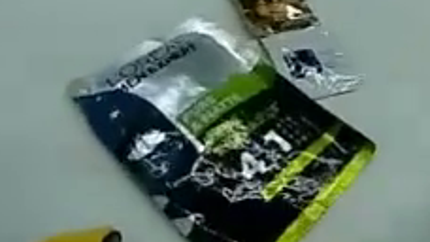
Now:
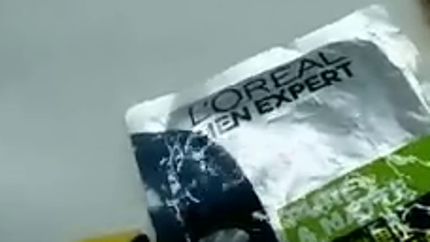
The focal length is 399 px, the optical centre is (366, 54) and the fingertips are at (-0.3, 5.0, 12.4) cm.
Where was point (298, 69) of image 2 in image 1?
[165, 50]
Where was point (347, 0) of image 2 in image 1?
[193, 12]
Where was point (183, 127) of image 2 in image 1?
[108, 88]
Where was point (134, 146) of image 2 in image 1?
[78, 104]
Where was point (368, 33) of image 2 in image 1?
[206, 30]
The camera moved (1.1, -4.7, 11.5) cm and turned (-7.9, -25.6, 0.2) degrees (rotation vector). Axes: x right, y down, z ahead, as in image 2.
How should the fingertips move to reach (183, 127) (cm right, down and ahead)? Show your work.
Match in image 1: (108, 88)
Lens distortion: too large to triangulate
Depth ≈ 14.2 cm
Right of the camera ≈ -7.1 cm
Down from the camera ≈ 2.9 cm
Offset = (right, down, depth) - fingertips = (-7.1, 2.9, 14.2) - (-0.3, 5.0, 12.4) = (-6.8, -2.1, 1.8) cm
If I closed now, would that point be between the fingertips? no
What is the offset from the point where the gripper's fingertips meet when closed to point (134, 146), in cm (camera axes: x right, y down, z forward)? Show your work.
Match in image 1: (78, 104)
Lens distortion: too large to triangulate
Depth ≈ 13.6 cm
Right of the camera ≈ -9.2 cm
Down from the camera ≈ 3.7 cm
Offset = (right, down, depth) - fingertips = (-9.2, 3.7, 13.6) - (-0.3, 5.0, 12.4) = (-8.9, -1.3, 1.2) cm
If I closed now, would that point be between the fingertips? no
